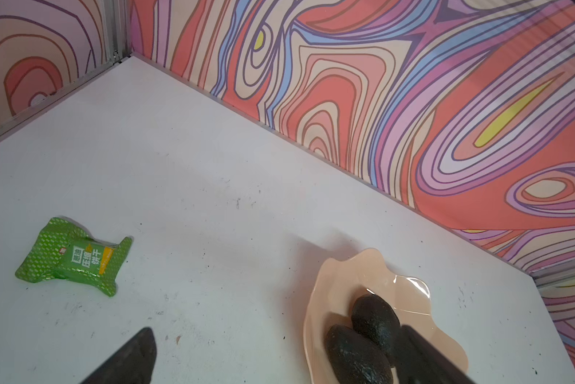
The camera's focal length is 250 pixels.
Q: Along the gripper's axis, how far is the fruit bowl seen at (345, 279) ahead of the jaws, in centimeters?
A: 21.9 centimeters forward.
Q: How far forward of the tool tip is the green packet, along the tool axis, in centimeters?
A: Roughly 15.2 centimeters.
Q: Estimate how far the green packet sits to the left or right of the gripper tips. (in centimeters)
A: About 22.0 centimeters to the left, I think.
Q: Horizontal alignment with the avocado seen at (359, 363) requires moving which way, left or right?
A: Right!
Q: The fruit bowl right of the gripper?
A: yes
Q: Going 20 centimeters along the direction the fingers point: short of the avocado seen at (359, 363) still?
A: no
